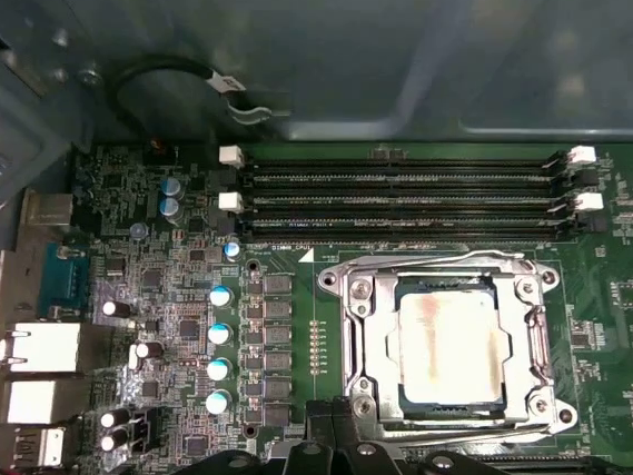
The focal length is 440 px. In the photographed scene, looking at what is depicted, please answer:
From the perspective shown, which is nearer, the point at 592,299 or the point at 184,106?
the point at 184,106

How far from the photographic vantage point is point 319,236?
7.42 inches

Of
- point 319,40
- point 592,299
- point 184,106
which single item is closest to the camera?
point 319,40

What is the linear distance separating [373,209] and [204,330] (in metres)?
0.088

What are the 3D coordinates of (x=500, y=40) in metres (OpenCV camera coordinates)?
(0.057, -0.061, 0.139)

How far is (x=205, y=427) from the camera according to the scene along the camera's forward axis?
17.1cm

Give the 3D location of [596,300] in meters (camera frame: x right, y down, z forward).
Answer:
(0.120, 0.027, 0.189)

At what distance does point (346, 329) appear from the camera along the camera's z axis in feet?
0.586

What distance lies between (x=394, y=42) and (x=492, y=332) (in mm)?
115

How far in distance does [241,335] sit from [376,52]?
118 mm

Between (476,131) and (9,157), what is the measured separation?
17.8cm

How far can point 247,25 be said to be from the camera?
13.3 cm

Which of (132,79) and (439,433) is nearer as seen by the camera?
(132,79)

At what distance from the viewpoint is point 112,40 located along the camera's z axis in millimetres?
134

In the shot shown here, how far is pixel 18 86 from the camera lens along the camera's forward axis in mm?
119

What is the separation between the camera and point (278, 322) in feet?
0.592

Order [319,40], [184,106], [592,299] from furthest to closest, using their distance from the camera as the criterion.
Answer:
[592,299], [184,106], [319,40]

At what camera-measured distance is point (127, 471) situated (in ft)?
0.533

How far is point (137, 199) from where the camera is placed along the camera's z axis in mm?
191

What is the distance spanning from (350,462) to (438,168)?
134 millimetres

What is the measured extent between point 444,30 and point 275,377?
136mm

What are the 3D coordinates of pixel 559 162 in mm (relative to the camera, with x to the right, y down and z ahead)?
(103, -32, 190)

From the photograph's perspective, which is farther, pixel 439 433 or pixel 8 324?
pixel 439 433
